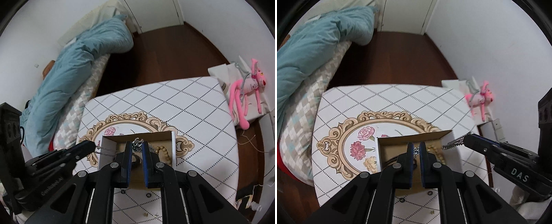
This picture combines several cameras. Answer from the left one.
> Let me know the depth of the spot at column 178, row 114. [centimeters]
roughly 28.0 centimeters
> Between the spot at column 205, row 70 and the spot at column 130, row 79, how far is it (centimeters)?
roughly 79.8 centimeters
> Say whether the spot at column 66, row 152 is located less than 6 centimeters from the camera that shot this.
no
